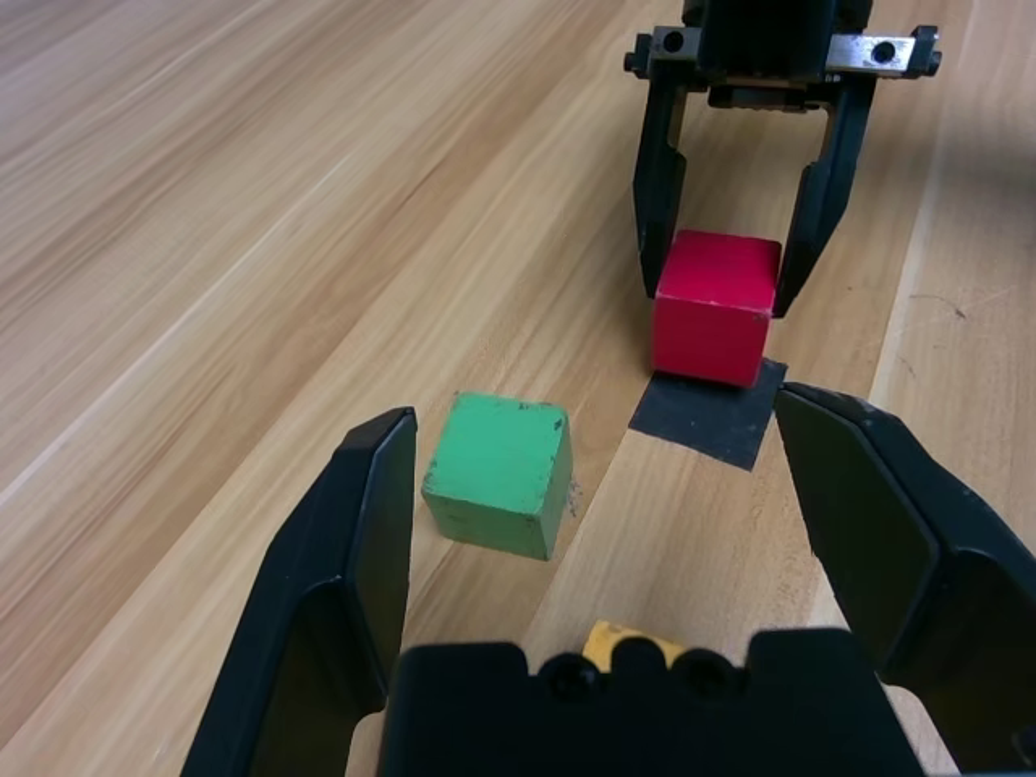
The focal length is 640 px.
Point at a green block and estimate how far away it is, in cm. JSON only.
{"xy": [496, 468], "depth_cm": 20.6}
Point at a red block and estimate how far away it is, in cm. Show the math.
Position in the image: (714, 308)
Edge pixels: (702, 378), (724, 234)
Span in pixels = √((724 - 702)² + (378 - 234)²) = 146 px
Physical span ≈ 5.6 cm
Distance from the camera = focal length · physical span / span in pixels = 640 · 5.6 / 146 = 24.5 cm
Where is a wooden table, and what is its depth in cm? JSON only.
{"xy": [243, 209], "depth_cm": 36.2}
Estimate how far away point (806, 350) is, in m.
0.268
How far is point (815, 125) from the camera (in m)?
0.352
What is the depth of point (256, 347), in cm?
30.2
